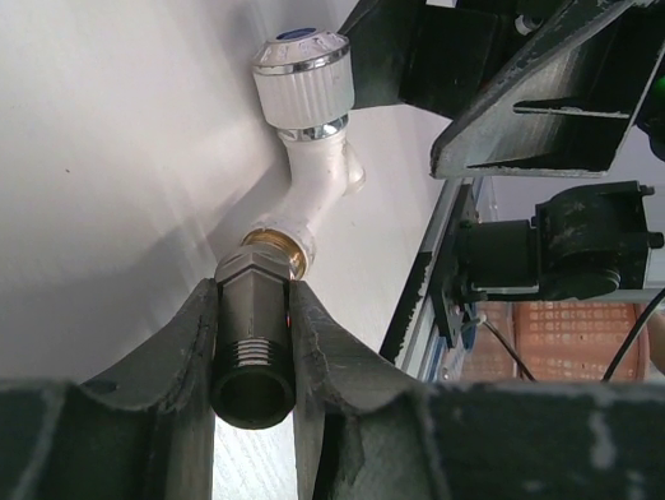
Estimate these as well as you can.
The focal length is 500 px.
Imagine the robot picked up the dark-grey metal fitting and placed it at the white elbow tap. Would it have moved the object closer to the camera or farther from the camera? Answer in JSON.
Answer: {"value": "farther"}
Is the white elbow tap displaced by at most 2 centimeters from the gripper's pointing axis? Answer in JSON.
Answer: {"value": false}
Does the white elbow tap need to move down or up in the image so that it reaches the dark-grey metal fitting? Answer in JSON.
Answer: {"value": "down"}
